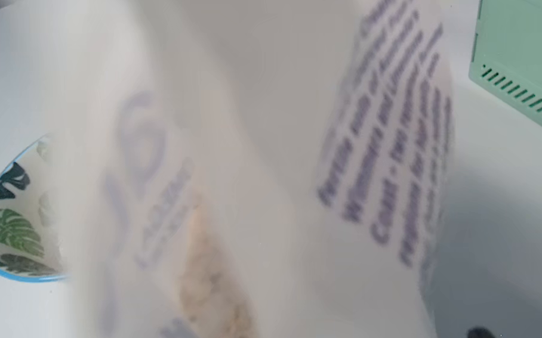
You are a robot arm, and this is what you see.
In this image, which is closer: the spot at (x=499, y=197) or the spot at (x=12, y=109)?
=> the spot at (x=499, y=197)
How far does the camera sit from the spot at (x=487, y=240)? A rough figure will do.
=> 0.23 metres
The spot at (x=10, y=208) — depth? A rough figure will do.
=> 0.26 metres
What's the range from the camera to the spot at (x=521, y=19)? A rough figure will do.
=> 0.25 metres
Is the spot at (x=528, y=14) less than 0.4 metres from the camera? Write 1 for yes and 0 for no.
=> 1
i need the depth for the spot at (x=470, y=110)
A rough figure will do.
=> 0.30 metres
